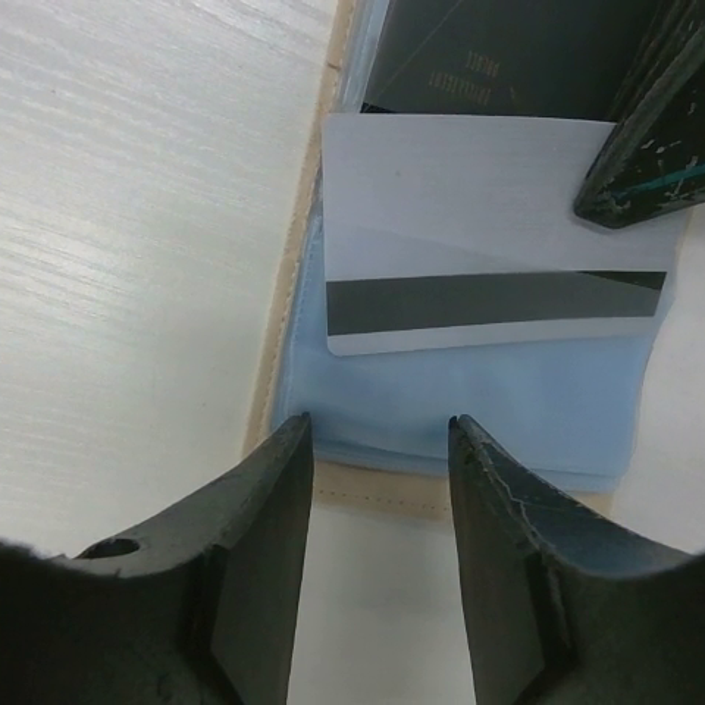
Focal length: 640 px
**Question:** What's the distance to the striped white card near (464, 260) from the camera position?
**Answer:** 5.8in

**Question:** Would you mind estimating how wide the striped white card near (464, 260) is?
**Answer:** 2.0in

